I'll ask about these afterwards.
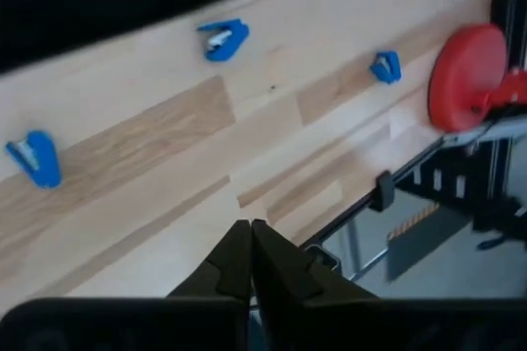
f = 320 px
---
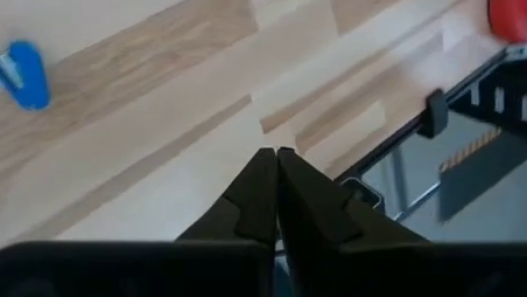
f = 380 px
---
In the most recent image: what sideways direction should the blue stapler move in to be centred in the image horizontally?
right
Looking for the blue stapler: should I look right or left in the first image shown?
left
